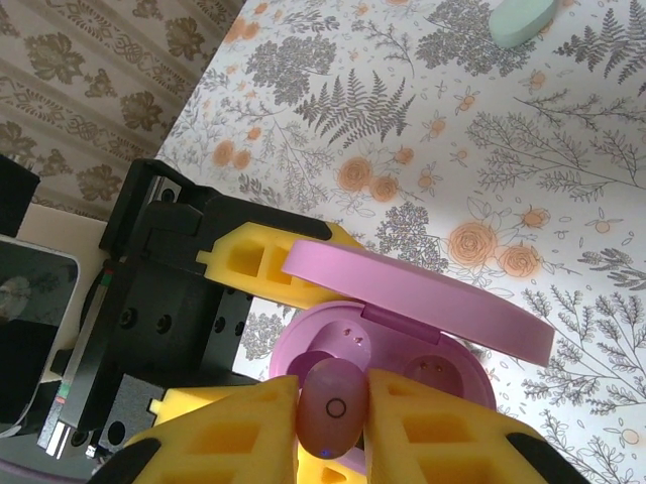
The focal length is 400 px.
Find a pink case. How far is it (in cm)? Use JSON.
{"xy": [409, 305], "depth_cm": 7.0}
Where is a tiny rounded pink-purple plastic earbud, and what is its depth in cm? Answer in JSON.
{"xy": [333, 403], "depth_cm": 8.1}
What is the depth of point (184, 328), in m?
0.140
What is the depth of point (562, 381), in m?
0.289
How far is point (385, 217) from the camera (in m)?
0.399
